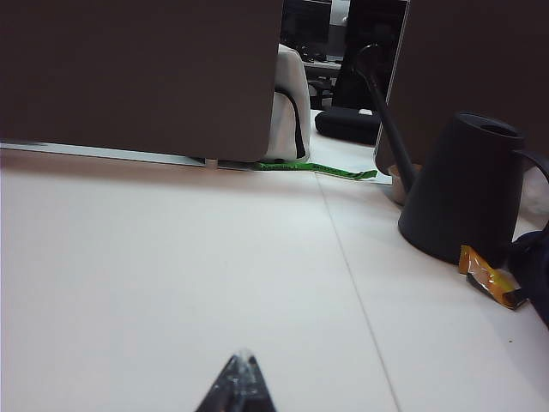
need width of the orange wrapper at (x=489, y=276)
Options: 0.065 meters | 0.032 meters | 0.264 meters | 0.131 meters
0.032 meters
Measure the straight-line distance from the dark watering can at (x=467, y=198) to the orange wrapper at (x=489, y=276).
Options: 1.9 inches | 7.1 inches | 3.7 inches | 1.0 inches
3.7 inches
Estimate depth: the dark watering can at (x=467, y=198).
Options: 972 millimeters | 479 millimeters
479 millimeters
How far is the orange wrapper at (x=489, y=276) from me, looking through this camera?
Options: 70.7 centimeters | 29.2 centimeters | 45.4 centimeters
45.4 centimeters
